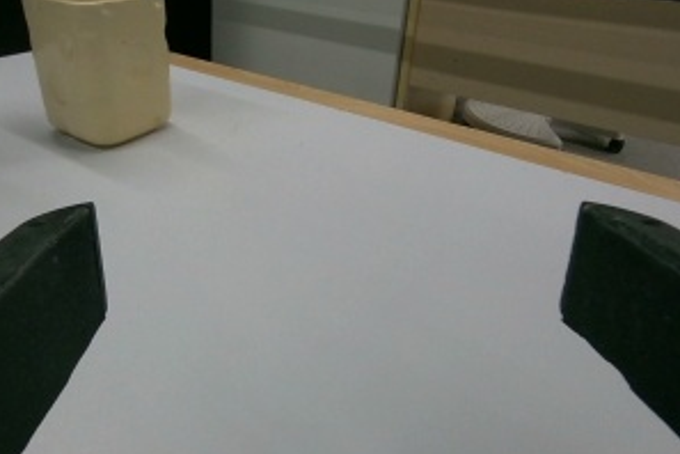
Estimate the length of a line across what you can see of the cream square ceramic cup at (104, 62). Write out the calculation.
Physical size ≈ 9.7 cm
Edges: (37, 69), (167, 57)
Size in the image = sqrt((167 - 37)^2 + (69 - 57)^2) = 131 px
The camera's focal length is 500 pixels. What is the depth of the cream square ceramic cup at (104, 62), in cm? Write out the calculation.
Distance from the camera = focal length * physical size / size in the image = 500 * 9.7 / 131 = 37.0 cm
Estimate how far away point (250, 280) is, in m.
0.256
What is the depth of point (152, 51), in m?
0.380
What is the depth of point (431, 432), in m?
0.184
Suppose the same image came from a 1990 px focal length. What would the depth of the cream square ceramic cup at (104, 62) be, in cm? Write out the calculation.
Distance from the camera = focal length * physical size / size in the image = 1990 * 9.7 / 131 = 147.4 cm
